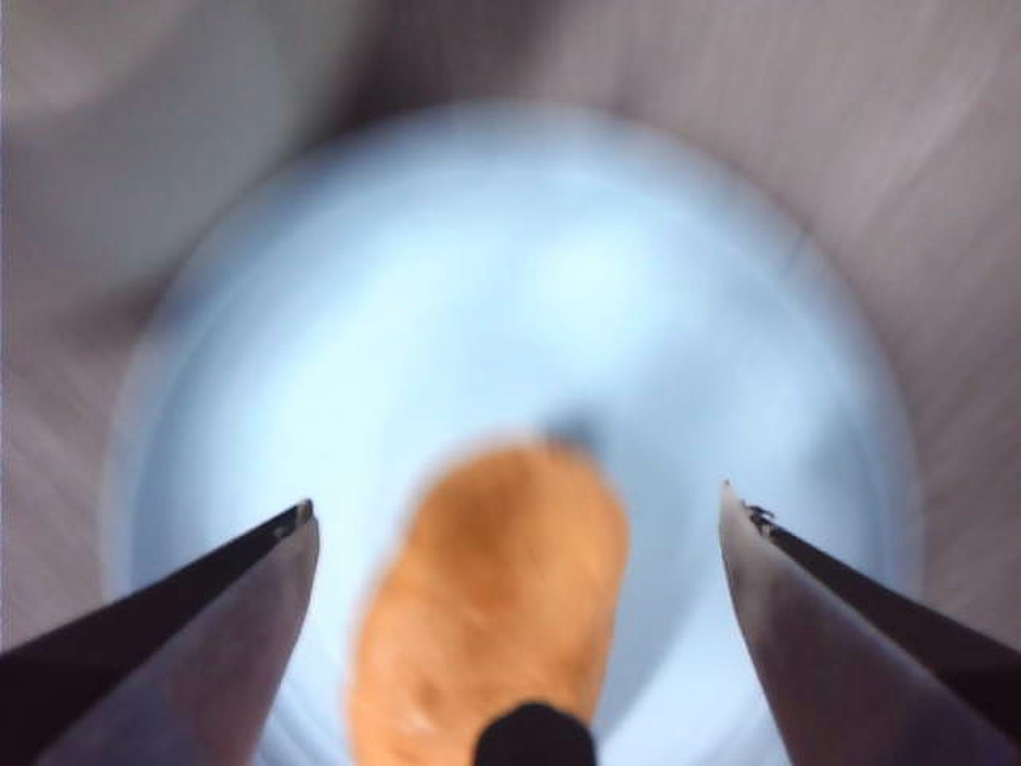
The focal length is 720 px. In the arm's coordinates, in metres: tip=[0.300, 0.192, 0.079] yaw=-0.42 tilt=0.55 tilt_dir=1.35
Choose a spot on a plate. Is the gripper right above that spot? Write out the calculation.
Plate: at (525, 304)
Going straight down, the gripper lands at: (532, 518)
Offset right in the image ≈ -0.008 m
Offset up in the image ≈ 0.061 m
Image right, in the arm's axes = (cos(yaw), sin(yaw)) = (cos(-0.42), sin(-0.42)) = (0.913, -0.408)
Image up, in the arm's axes = (-sin(yaw), cos(yaw)) = (0.408, 0.913)
Move = offset right · image right + offset up · image up = -0.008 · (0.913, -0.408) + 0.061 · (0.408, 0.913) = (0.018, 0.059) m
Target = tip + move = (0.300, 0.192) + (0.018, 0.059) = (0.318, 0.251) m
Length of the move = √(0.018² + 0.059²) = 0.062 m
Lined up (within 0.02 m)? 0.062 ≥ 0.02, so no
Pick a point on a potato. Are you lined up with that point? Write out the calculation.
Potato: at (495, 607)
Going straight down, the gripper lands at: (532, 518)
Offset right in the image ≈ -0.008 m
Offset up in the image ≈ -0.019 m
Image right, in the arm's axes = (cos(yaw), sin(yaw)) = (cos(-0.42), sin(-0.42)) = (0.913, -0.408)
Image up, in the arm's axes = (-sin(yaw), cos(yaw)) = (0.408, 0.913)
Move = offset right · image right + offset up · image up = -0.008 · (0.913, -0.408) + (-0.019) · (0.408, 0.913) = (-0.015, -0.014) m
Target = tip + move = (0.300, 0.192) + (-0.015, -0.014) = (0.285, 0.178) m
Length of the move = √((-0.015)² + (-0.014)²) = 0.021 m
Lined up (within 0.02 m)? 0.021 ≥ 0.02, so no
